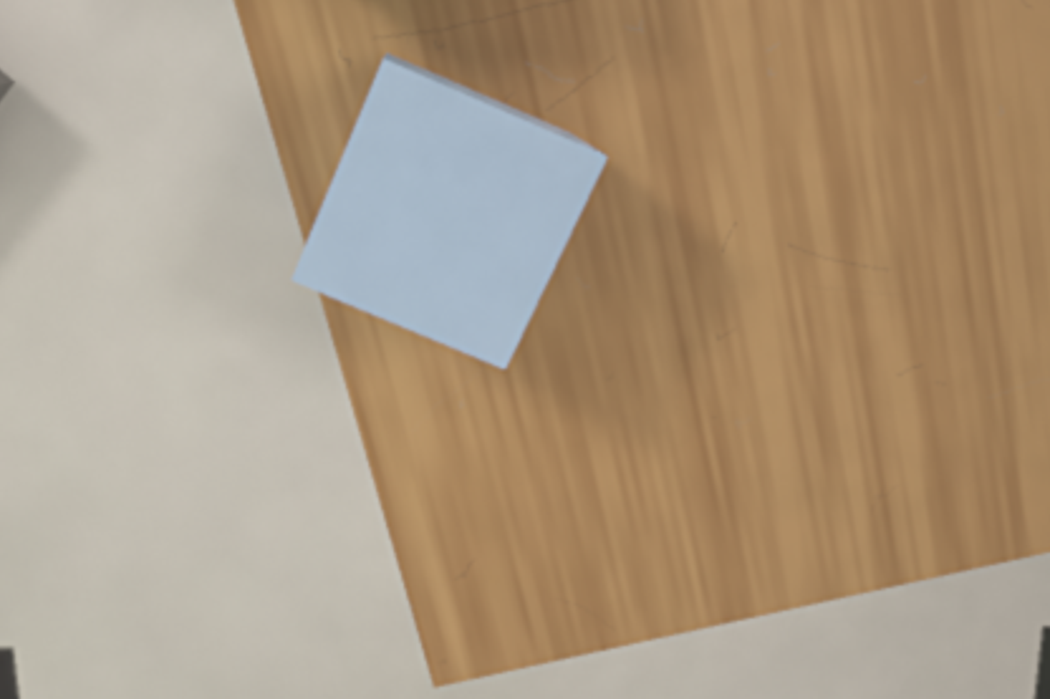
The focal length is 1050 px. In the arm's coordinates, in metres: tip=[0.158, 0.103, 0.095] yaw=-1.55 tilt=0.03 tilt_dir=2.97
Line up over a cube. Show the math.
Cube: pixel (448, 213)
Going straight down, the gripper lands at: (449, 291)
Gap right in the image ≈ 0.000 m
Gap up in the image ≈ 0.017 m
Image right, in the arm's axes = (cos(yaw), sin(yaw)) = (cos(-1.55), sin(-1.55)) = (0.021, -1.000)
Image up, in the arm's axes = (-sin(yaw), cos(yaw)) = (1.000, 0.021)
Move = gap right × image right + gap up × image up = 0.000 × (0.021, -1.000) + 0.017 × (1.000, 0.021) = (0.017, 0.000) m
Target = tip + move = (0.158, 0.103) + (0.017, 0.000) = (0.175, 0.103) m
Distance to move = √(0.017² + 0.000²) = 0.017 m
Lined up already (within 0.02 m)? 0.017 < 0.02, so yes
